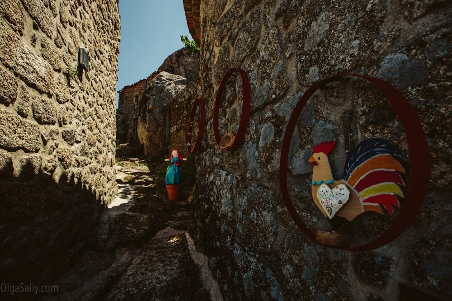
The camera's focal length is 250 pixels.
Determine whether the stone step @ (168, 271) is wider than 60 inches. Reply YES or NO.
NO
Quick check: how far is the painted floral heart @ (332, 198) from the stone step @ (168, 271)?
A straight line from the painted floral heart @ (332, 198) to the stone step @ (168, 271) would be 54.8 inches long.
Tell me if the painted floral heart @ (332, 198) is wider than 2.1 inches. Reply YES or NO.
YES
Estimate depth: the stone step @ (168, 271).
Measured from the camera, the stone step @ (168, 271) is 69.1 inches away.
